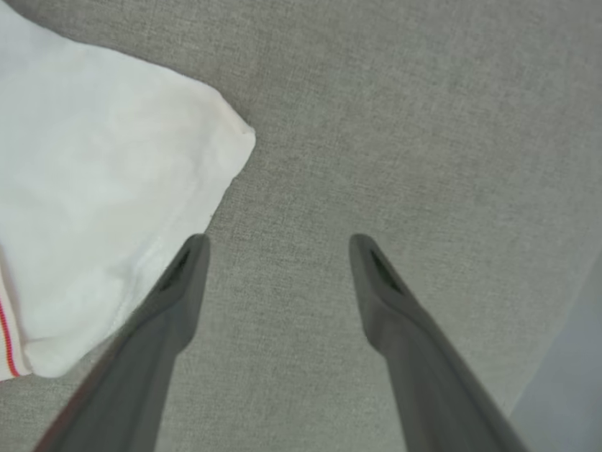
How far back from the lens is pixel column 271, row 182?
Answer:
Roughly 16.6 cm
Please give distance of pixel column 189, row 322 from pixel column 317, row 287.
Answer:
Roughly 11.2 cm
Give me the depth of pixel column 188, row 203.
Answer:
Roughly 15.4 cm
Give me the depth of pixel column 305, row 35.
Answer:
Roughly 15.2 cm
